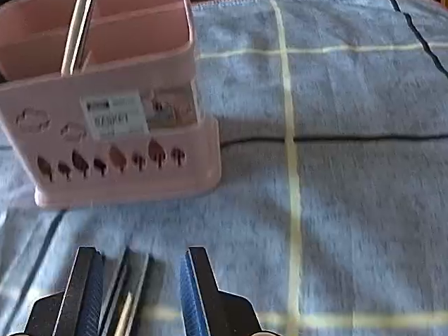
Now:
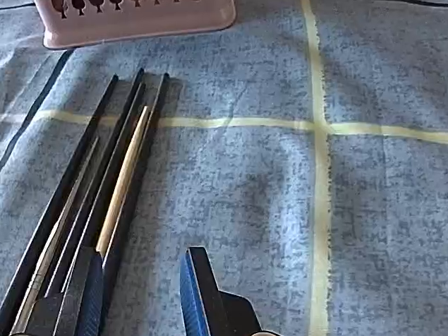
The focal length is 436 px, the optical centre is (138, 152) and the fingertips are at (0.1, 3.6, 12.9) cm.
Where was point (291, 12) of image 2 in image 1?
[276, 171]
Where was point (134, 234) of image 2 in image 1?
out of view
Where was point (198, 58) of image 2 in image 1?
[182, 234]
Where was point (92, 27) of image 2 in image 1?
[80, 189]
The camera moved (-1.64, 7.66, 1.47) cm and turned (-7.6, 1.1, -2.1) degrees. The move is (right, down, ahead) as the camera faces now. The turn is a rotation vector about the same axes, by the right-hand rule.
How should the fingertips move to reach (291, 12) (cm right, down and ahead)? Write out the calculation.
In image 1: (276, 171)
Lens distortion: too large to triangulate
Depth by eye ≈ 28.7 cm
Right of the camera ≈ 11.0 cm
Down from the camera ≈ -10.1 cm
Offset = (right, down, depth) − fingertips = (11.0, -10.1, 28.7) − (0.1, 3.6, 12.9) = (10.9, -13.7, 15.8) cm
Would closing now pinch that exact spot? no
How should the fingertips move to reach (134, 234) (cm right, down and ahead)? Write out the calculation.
In image 1: out of view, so can't triangulate
Depth by eye ≈ 18.7 cm
Right of the camera = (x − centre x) × depth ÷ focal length = (134 − 138) × 18.7 ÷ 436 = -0.2 cm
Down from the camera = (y − centre y) × depth ÷ focal length = (234 − 152) × 18.7 ÷ 436 = 3.5 cm
Offset = (right, down, depth) − fingertips = (-0.2, 3.5, 18.7) − (0.1, 3.6, 12.9) = (-0.3, -0.1, 5.8) cm
Would closing now pinch that exact spot? no
